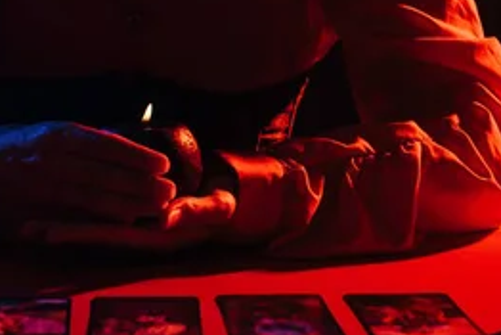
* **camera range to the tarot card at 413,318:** 1.188 m
